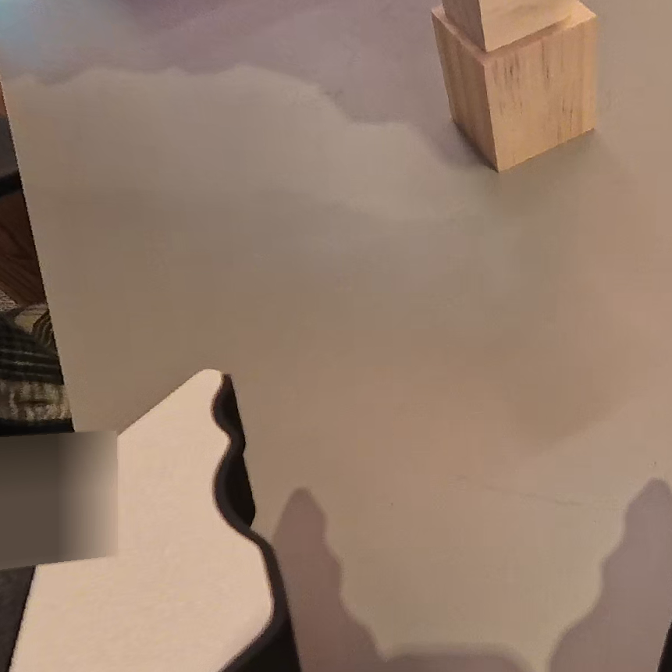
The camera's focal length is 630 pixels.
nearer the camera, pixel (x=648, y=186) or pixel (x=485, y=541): pixel (x=485, y=541)
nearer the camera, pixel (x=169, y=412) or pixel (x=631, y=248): pixel (x=169, y=412)
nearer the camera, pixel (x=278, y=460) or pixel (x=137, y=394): pixel (x=278, y=460)
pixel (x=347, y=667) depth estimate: 181 mm
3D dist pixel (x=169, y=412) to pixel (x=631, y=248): 195 mm
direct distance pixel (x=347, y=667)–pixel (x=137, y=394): 143 mm
